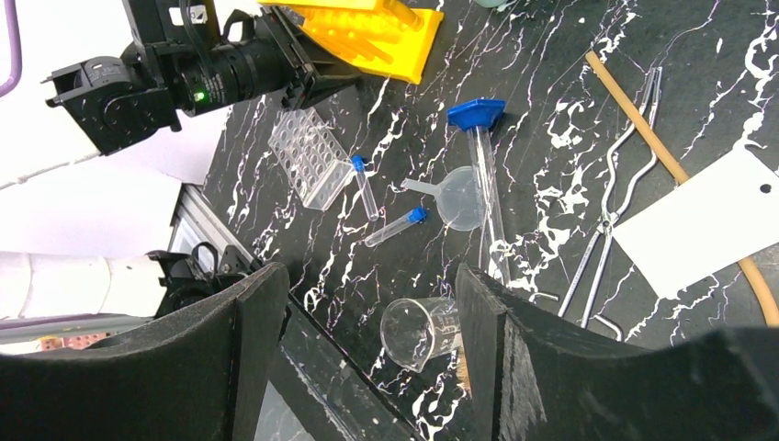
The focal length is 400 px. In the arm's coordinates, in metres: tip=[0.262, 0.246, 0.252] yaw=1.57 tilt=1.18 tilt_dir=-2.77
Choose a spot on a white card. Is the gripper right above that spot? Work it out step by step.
White card: pixel (709, 224)
Where the gripper would land: (564, 280)
Gap right in the picture ≈ 0.100 m
Gap up in the picture ≈ 0.035 m
Picture right, in the arm's axes = (cos(yaw), sin(yaw)) = (cos(1.57), sin(1.57)) = (0.001, 1.000)
Picture up, in the arm's axes = (-sin(yaw), cos(yaw)) = (-1.000, 0.001)
Move = gap right × picture right + gap up × picture up = 0.100 × (0.001, 1.000) + 0.035 × (-1.000, 0.001) = (-0.035, 0.100) m
Goal = tip + move = (0.262, 0.246) + (-0.035, 0.100) = (0.227, 0.346) m
Length of the move = √((-0.035)² + 0.100²) = 0.106 m
Lined up (within 0.02 m)? 0.106 ≥ 0.02, so no
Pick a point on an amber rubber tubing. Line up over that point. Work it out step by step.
Amber rubber tubing: pixel (666, 158)
Where the gripper would land: (564, 280)
Gap right in the picture ≈ 0.081 m
Gap up in the picture ≈ 0.085 m
Picture right, in the arm's axes = (cos(yaw), sin(yaw)) = (cos(1.57), sin(1.57)) = (0.001, 1.000)
Picture up, in the arm's axes = (-sin(yaw), cos(yaw)) = (-1.000, 0.001)
Move = gap right × picture right + gap up × picture up = 0.081 × (0.001, 1.000) + 0.085 × (-1.000, 0.001) = (-0.085, 0.081) m
Goal = tip + move = (0.262, 0.246) + (-0.085, 0.081) = (0.177, 0.327) m
Length of the move = √((-0.085)² + 0.081²) = 0.117 m
Lined up before moving (within 0.02 m)? 0.117 ≥ 0.02, so no
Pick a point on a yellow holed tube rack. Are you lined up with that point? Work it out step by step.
Yellow holed tube rack: pixel (377, 32)
Where the gripper would land: (564, 280)
Gap right in the picture ≈ -0.165 m
Gap up in the picture ≈ 0.277 m
Picture right, in the arm's axes = (cos(yaw), sin(yaw)) = (cos(1.57), sin(1.57)) = (0.001, 1.000)
Picture up, in the arm's axes = (-sin(yaw), cos(yaw)) = (-1.000, 0.001)
Move = gap right × picture right + gap up × picture up = -0.165 × (0.001, 1.000) + 0.277 × (-1.000, 0.001) = (-0.277, -0.165) m
Goal = tip + move = (0.262, 0.246) + (-0.277, -0.165) = (-0.015, 0.081) m
Length of the move = √((-0.277)² + (-0.165)²) = 0.322 m
Lined up (within 0.02 m)? 0.322 ≥ 0.02, so no
